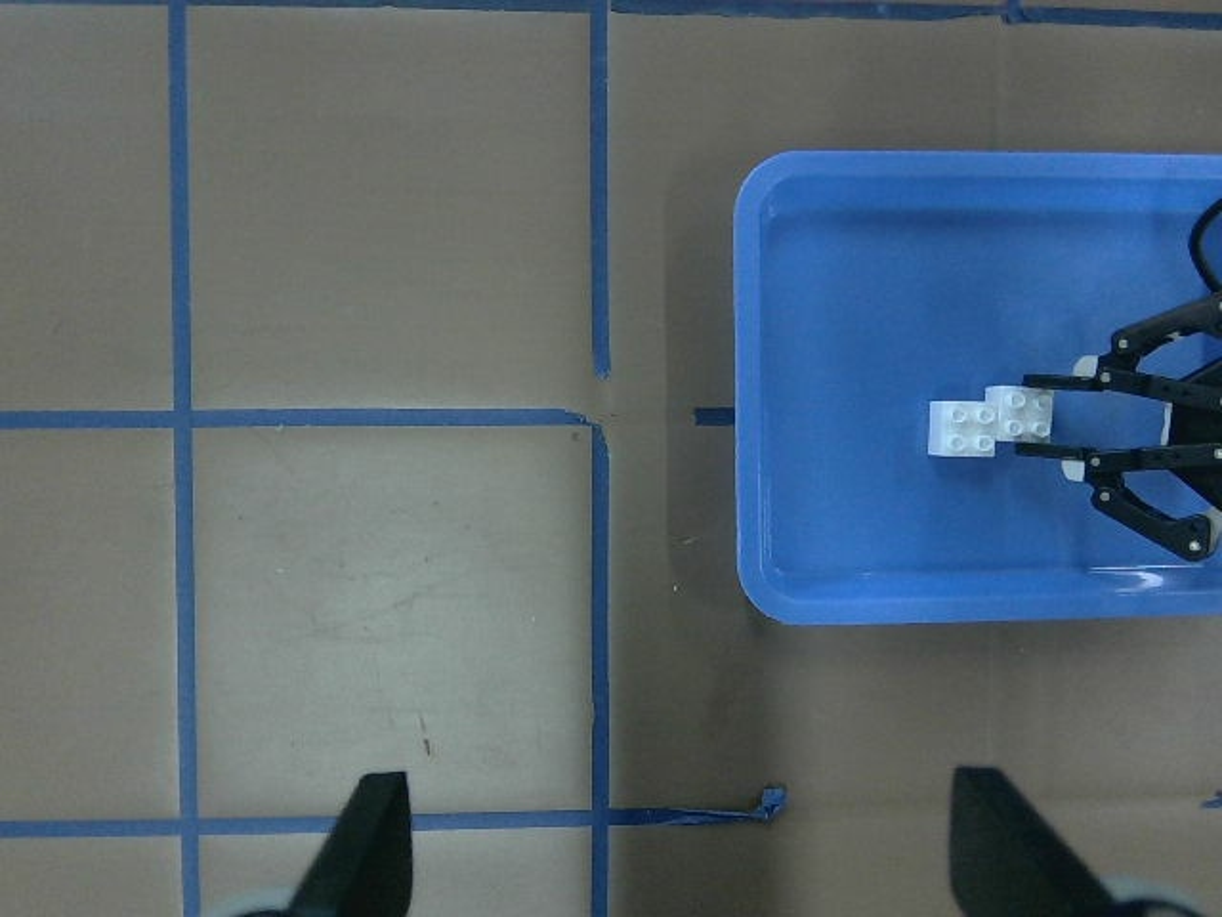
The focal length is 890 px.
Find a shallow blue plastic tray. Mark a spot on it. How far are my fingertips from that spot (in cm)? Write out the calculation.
Where the fingertips would meet: at (684, 779), depth ≈ 16.0 cm
Shallow blue plastic tray: at (905, 281), depth ≈ 52.8 cm
Forward = object depth - fingertip depth = 52.8 - 16.0 = 36.8 cm
Right of the fingertips ≈ 16.1 cm
Down from the fingertips ≈ -16.5 cm
Straight-line distance = √(forward² + right² + down²) = √(36.8² + 16.1² + (-16.5)²) = 43.4 cm
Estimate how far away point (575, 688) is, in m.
0.53
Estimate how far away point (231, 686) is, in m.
0.52
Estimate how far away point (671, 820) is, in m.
0.53
